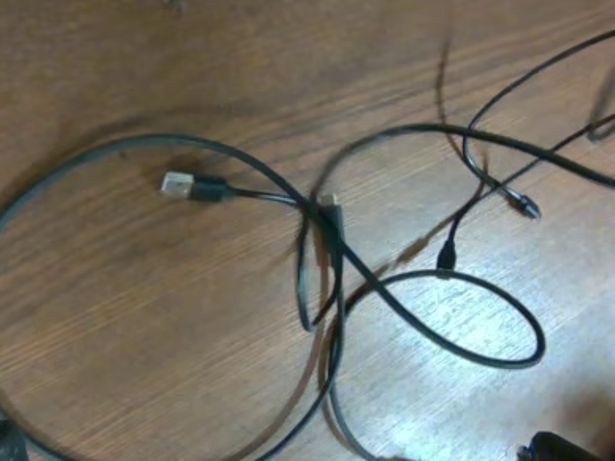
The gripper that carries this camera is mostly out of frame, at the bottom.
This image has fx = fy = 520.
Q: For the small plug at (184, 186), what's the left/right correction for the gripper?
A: Left 49 millimeters.
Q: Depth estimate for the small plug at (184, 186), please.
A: Approx. 250 millimeters.
